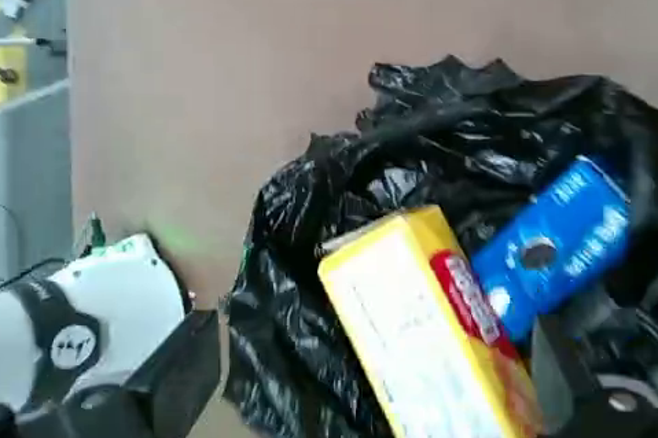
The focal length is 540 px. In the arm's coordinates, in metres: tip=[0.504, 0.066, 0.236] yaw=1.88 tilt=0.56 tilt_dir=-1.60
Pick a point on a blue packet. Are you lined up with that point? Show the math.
Blue packet: at (557, 242)
Where the gripper would land: (554, 246)
Gap right in the image: about 0.001 m
Gap up in the image: about 0.003 m
Image right, in the arm's axes = (cos(yaw), sin(yaw)) = (cos(1.88), sin(1.88)) = (-0.304, 0.953)
Image up, in the arm's axes = (-sin(yaw), cos(yaw)) = (-0.953, -0.304)
Move = gap right * image right + gap up * image up = 0.001 * (-0.304, 0.953) + 0.003 * (-0.953, -0.304) = (-0.003, 0.000) m
New position = tip + move = (0.504, 0.066) + (-0.003, 0.000) = (0.501, 0.066) m
Distance to move = sqrt((-0.003)^2 + 0.000^2) = 0.003 m
Lined up (within 0.02 m)? 0.003 < 0.02, so yes
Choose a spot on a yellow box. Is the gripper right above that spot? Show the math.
Yellow box: at (425, 343)
Where the gripper would land: (554, 246)
Gap right in the image: about -0.072 m
Gap up in the image: about -0.061 m
Image right, in the arm's axes = (cos(yaw), sin(yaw)) = (cos(1.88), sin(1.88)) = (-0.304, 0.953)
Image up, in the arm's axes = (-sin(yaw), cos(yaw)) = (-0.953, -0.304)
Move = gap right * image right + gap up * image up = -0.072 * (-0.304, 0.953) + (-0.061) * (-0.953, -0.304) = (0.080, -0.050) m
New position = tip + move = (0.504, 0.066) + (0.080, -0.050) = (0.584, 0.016) m
Distance to move = sqrt(0.080^2 + (-0.050)^2) = 0.094 m
Lined up (within 0.02 m)? 0.094 >= 0.02, so no
